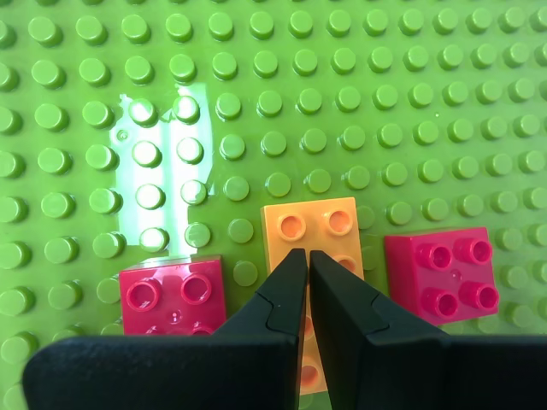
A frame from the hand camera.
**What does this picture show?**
It shows a black gripper over colourful toy building bricks on a green studded baseplate.

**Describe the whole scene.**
A bright green studded baseplate fills the view, with an orange toy brick and two pinkish-red toy bricks on it. The dark jaws of a gripper reach in from the bottom edge, partly covering the orange brick.

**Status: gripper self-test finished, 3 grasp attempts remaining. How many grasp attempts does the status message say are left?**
There are 3 grasp attempts left.

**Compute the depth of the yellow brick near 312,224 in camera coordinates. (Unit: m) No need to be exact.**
about 0.11 m

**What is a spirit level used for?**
It is used to check whether a surface is level or upright.

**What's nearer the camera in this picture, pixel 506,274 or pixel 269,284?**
pixel 269,284

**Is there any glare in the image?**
Yes, a bright white reflection shows on the left side of the shiny surface.

